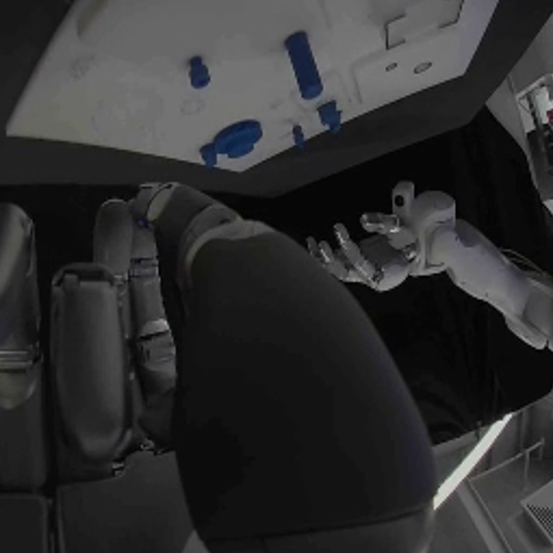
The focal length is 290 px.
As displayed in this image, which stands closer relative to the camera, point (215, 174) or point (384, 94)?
point (384, 94)

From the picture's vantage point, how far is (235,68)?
19.6cm

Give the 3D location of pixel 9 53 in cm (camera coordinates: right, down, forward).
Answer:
(-14.3, -10.6, 10.0)

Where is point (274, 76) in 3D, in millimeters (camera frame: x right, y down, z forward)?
(3, -138, 235)

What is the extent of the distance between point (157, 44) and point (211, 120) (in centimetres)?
14.9

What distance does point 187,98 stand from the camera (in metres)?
0.226

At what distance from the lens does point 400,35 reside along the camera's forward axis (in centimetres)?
20.2

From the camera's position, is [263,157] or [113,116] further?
[263,157]

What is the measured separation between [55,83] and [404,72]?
0.347 meters

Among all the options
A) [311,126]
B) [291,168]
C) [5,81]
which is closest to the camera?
[5,81]

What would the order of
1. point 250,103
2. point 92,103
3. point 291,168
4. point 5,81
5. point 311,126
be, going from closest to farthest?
point 5,81
point 92,103
point 250,103
point 311,126
point 291,168

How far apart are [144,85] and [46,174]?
152 mm

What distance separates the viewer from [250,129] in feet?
1.044

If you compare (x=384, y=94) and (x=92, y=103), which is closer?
(x=92, y=103)

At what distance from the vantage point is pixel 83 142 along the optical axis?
0.213 metres

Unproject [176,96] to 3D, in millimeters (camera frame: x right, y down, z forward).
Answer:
(-78, -121, 216)

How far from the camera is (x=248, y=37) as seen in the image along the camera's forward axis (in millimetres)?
165

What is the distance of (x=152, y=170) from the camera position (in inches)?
13.78

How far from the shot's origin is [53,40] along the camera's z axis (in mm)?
111

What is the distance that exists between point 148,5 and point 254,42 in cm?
8.0

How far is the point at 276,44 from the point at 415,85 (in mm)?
263

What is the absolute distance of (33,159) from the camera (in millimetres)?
199

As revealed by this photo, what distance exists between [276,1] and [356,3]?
80 millimetres
